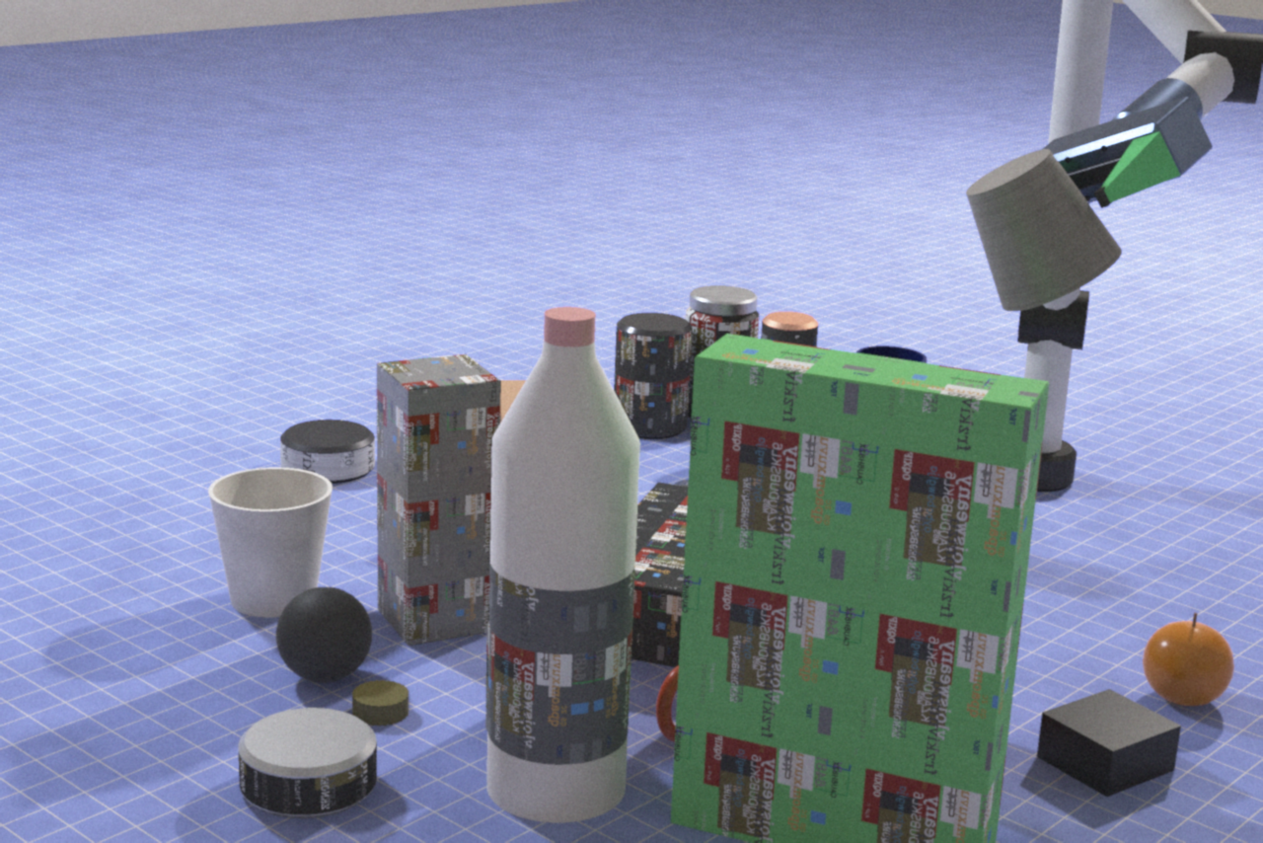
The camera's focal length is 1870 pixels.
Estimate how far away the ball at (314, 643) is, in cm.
124.0
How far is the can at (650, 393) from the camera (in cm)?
181.1
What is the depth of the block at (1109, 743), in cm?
120.5
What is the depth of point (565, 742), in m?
1.127
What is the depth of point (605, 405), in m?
1.086
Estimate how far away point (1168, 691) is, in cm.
130.9
